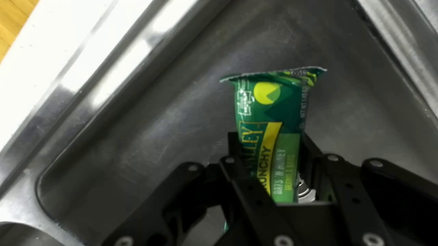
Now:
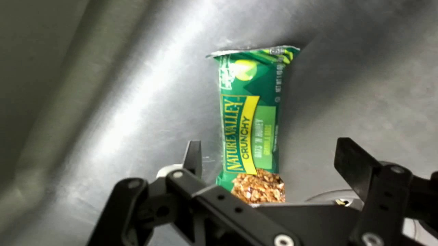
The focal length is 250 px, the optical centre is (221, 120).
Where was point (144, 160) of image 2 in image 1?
[177, 141]
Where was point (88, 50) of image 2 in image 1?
[163, 73]
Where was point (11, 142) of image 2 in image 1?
[107, 121]
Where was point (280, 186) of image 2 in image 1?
hidden
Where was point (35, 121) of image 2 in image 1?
[122, 110]
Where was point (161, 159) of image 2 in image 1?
[188, 141]
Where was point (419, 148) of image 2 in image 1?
[335, 143]
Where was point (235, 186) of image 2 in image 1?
hidden
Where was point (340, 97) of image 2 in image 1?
hidden
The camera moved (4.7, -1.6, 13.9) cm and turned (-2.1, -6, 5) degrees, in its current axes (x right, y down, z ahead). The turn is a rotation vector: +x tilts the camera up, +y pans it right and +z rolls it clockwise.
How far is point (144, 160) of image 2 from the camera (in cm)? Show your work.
Match in image 1: (177, 141)
Lens distortion: small
Without the rotation = (177, 141) rotated by (2.1, 6, -5) degrees = (205, 134)
Shift in x = 205 − 144 = 61 px
Pixels from centre = 205 − 221 = -16 px
Depth = (focal length × move right − pixels from centre × move ahead) / shift = (250 × 4.7 − (-16) × 13.9) / 61 = (1175 − (-222.4)) / 61 = 1397.4 / 61 = 22.9 cm
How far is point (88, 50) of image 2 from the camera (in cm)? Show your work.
Match in image 1: (163, 73)
Lens distortion: small
Without the rotation = (163, 73) rotated by (2.1, 6, -5) degrees = (185, 69)
Shift in x = 185 − 88 = 97 px
Pixels from centre = 185 − 221 = -36 px
Depth = (focal length × move right − pixels from centre × move ahead) / shift = (250 × 4.7 − (-36) × 13.9) / 97 = (1175 − (-500.4)) / 97 = 1675.4 / 97 = 17.3 cm
